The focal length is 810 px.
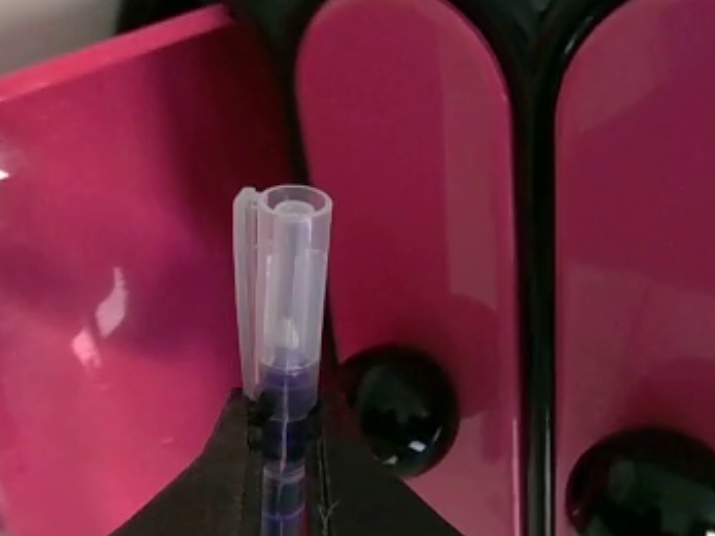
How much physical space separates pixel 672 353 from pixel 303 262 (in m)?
0.073

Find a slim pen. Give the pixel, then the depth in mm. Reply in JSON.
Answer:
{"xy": [281, 304], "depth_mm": 119}

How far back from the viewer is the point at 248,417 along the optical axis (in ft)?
0.407

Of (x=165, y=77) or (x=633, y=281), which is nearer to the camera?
(x=633, y=281)

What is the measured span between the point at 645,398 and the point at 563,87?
0.060m

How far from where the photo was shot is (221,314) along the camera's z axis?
24.6 centimetres

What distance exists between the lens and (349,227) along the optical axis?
184mm

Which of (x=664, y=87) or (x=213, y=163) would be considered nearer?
(x=664, y=87)

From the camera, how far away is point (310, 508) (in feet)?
0.303

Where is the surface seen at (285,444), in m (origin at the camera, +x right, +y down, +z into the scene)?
(-0.011, 0.027, 0.125)

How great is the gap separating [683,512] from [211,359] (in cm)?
14.6

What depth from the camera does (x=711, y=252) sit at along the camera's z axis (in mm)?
136

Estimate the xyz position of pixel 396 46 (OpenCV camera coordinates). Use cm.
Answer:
(0.7, -4.2, 15.5)

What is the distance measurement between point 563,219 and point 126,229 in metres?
0.119

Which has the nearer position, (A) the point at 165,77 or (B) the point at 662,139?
(B) the point at 662,139

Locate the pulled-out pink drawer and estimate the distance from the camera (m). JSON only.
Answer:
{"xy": [33, 295], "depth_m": 0.199}

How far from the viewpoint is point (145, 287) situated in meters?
0.224

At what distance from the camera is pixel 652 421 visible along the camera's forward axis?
0.510 feet

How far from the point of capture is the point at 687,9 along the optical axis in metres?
0.123
